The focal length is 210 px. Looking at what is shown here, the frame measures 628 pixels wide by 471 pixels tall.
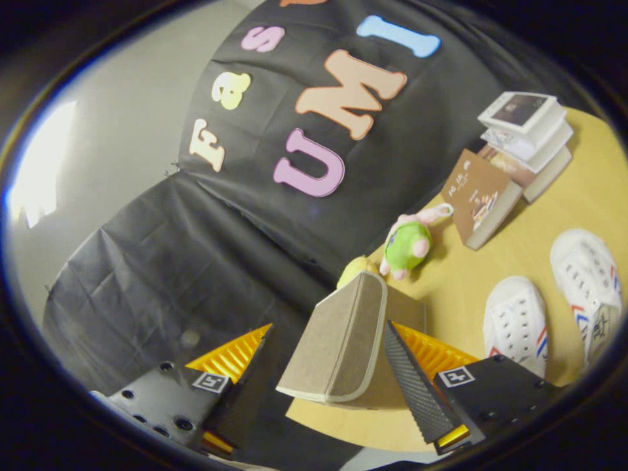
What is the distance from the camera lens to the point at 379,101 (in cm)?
61.5

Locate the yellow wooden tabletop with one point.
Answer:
(596, 190)

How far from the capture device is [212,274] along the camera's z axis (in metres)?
0.931

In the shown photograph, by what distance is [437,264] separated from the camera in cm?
45.1

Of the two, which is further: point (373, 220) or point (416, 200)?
point (373, 220)

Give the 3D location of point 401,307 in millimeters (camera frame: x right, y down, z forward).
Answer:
(151, 145, 333)

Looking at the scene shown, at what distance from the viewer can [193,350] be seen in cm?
66.8

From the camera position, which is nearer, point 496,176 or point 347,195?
point 496,176

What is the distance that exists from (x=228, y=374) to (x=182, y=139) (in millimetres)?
1581

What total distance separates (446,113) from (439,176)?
295mm

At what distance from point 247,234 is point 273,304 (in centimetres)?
43.7

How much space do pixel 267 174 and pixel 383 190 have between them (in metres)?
0.565

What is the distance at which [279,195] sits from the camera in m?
1.072

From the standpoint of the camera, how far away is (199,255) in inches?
38.01

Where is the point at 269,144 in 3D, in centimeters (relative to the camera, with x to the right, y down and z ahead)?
(-21.5, -49.2, 91.6)

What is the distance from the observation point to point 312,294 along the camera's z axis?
1.043 m

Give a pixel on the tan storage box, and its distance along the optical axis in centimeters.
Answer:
[406,314], 33.0 centimeters

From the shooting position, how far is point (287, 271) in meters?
1.065

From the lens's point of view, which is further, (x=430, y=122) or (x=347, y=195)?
(x=347, y=195)
